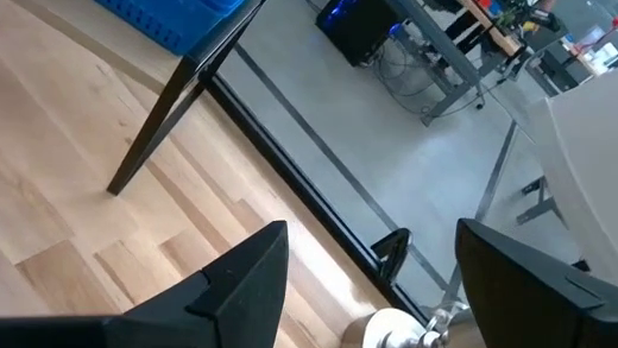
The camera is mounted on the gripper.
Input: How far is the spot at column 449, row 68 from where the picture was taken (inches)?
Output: Roughly 132.6 in
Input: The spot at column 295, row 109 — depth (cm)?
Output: Roughly 219.4 cm
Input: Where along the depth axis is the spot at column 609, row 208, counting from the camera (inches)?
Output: Roughly 9.3 in
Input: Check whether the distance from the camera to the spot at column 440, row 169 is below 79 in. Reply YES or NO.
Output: NO
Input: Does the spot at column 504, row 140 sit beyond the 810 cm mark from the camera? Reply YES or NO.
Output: NO
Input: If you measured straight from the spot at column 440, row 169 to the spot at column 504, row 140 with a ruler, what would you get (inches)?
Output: Roughly 53.0 in
